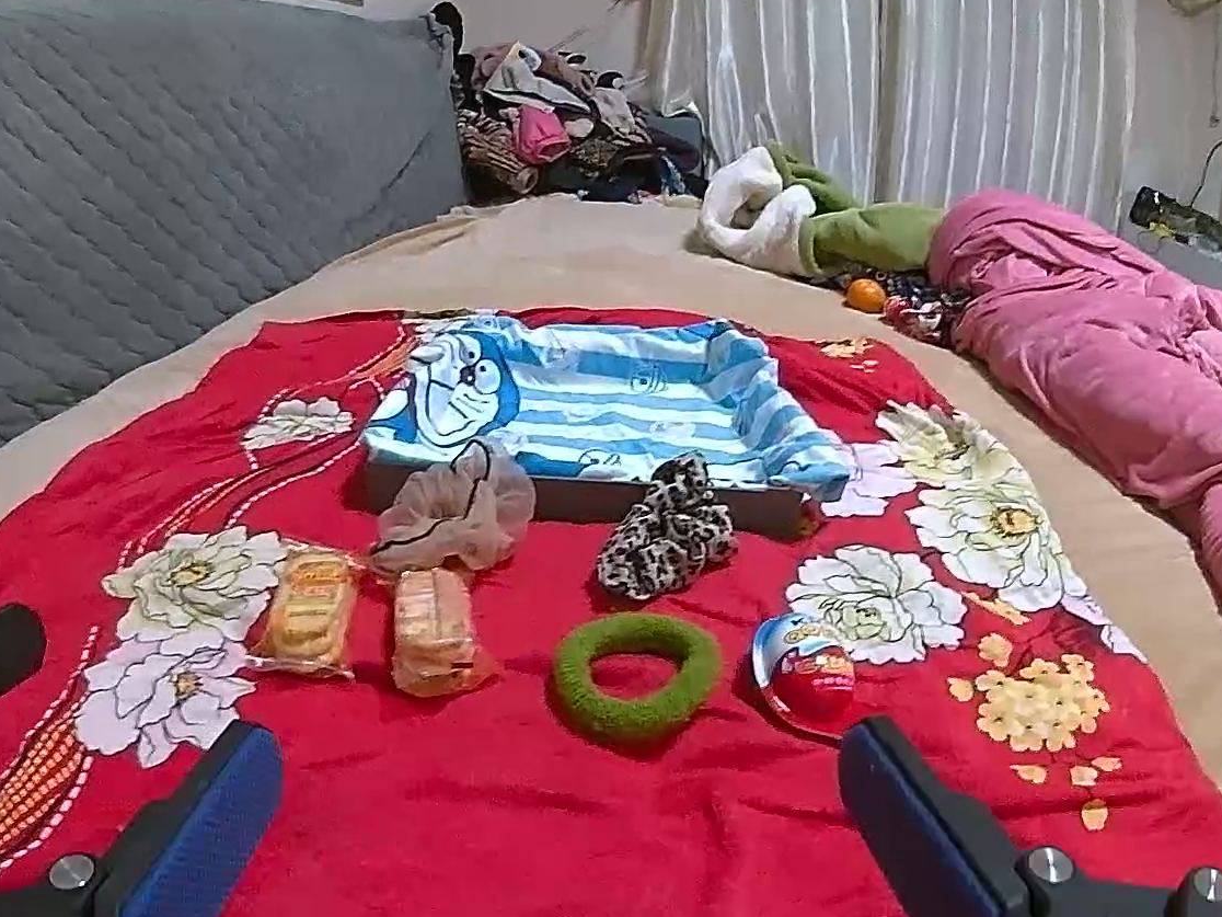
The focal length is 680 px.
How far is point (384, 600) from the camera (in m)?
0.378
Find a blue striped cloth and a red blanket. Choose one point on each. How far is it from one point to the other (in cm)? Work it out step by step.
Blue striped cloth: pixel (599, 403), depth: about 60.0 cm
Red blanket: pixel (476, 913), depth: about 21.9 cm
Offset across the image: about 26.3 cm
Depth offset = 60.0 - 21.9 = 38.1 cm
Straight-line distance = sqrt(offset across the image^2 + depth offset^2) = sqrt(26.3^2 + 38.1^2) = 46.3 cm
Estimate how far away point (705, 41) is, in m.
2.113
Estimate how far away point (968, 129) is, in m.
2.053
